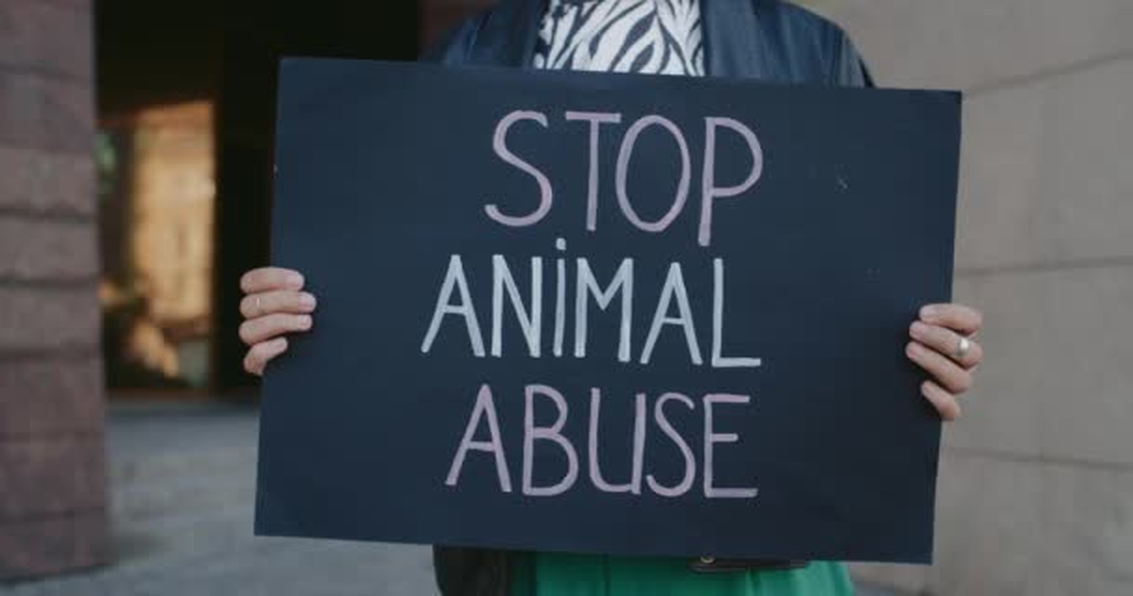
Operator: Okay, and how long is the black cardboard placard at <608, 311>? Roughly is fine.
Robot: 49 cm
